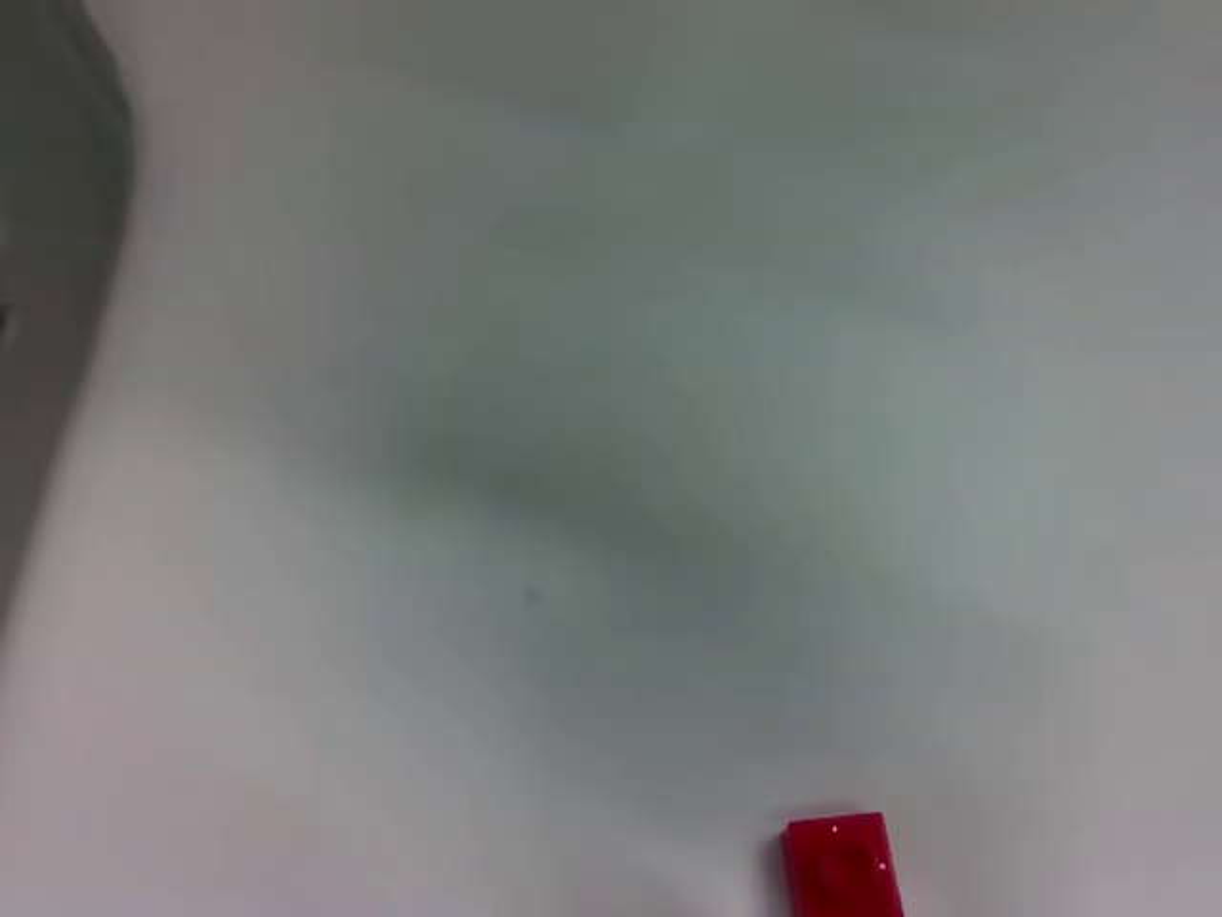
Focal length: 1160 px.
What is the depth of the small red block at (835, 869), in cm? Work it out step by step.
True size: about 1.7 cm
Endpoints: (788, 875), (893, 863)
Apparent size = sqrt((893 - 788)^2 + (875 - 863)^2) = 106 px
Depth = focal length * true size / apparent size = 1160 * 1.7 / 106 = 18.6 cm
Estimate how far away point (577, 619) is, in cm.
19.7
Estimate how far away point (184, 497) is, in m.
0.199
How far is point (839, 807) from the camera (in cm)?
19.2
